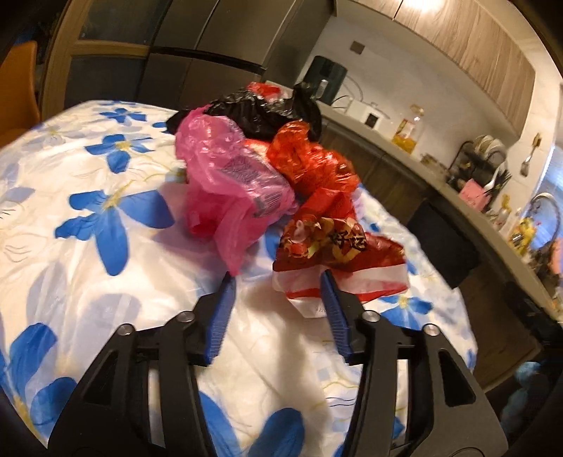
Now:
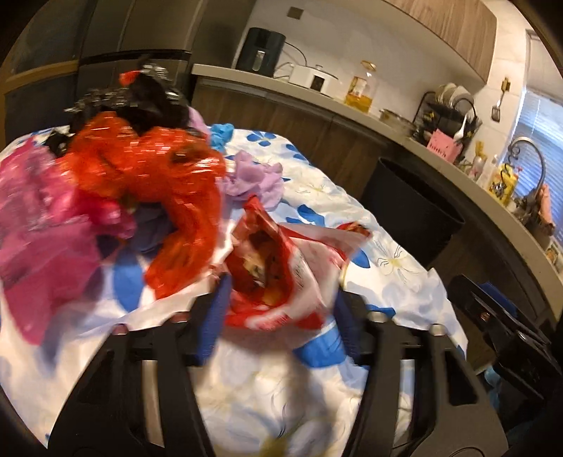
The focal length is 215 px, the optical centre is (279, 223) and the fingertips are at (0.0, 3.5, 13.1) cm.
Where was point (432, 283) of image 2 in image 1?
[455, 297]
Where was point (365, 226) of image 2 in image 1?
[412, 248]
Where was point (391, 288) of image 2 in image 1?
[429, 292]
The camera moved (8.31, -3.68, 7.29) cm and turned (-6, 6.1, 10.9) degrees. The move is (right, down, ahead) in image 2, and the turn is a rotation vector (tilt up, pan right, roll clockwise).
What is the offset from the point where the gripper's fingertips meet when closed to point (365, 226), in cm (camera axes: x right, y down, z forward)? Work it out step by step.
Match in image 1: (412, 248)
Lens distortion: large, but it mostly cancels out here
With the camera's turn undone = (412, 248) rotated by (6, -6.1, -10.9) degrees = (382, 203)
Shift in y = 203 - 226 = -23 px
Pixels from centre = 203 - 223 = -20 px
Depth = (focal length × move down - pixels from centre × move ahead) / shift = (215 × (-3.68) - (-20) × 7.29) / (-23) = (-791.2 - (-145.8)) / (-23) = -645.4 / (-23) = 28.1 cm
Right of the camera ≈ 11.9 cm
Down from the camera ≈ 0.4 cm
Offset = (right, down, depth) - fingertips = (11.9, 0.4, 28.1) - (0.0, 3.5, 13.1) = (11.9, -3.1, 15.0) cm
If I closed now, would that point be between the fingertips? no
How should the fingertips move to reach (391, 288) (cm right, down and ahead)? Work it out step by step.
Match in image 1: (429, 292)
Lens distortion: large, but it mostly cancels out here
With the camera's turn undone = (429, 292) rotated by (6, -6.1, -10.9) degrees = (402, 240)
Shift in y = 240 - 288 = -48 px
Pixels from centre = 240 - 223 = 17 px
Depth = (focal length × move down - pixels from centre × move ahead) / shift = (215 × (-3.68) - 17 × 7.29) / (-48) = (-791.2 - 123.93) / (-48) = -915.13 / (-48) = 19.1 cm
Right of the camera ≈ 11.5 cm
Down from the camera ≈ 6.6 cm
Offset = (right, down, depth) - fingertips = (11.5, 6.6, 19.1) - (0.0, 3.5, 13.1) = (11.5, 3.1, 6.0) cm
If I closed now, would that point be between the fingertips? no
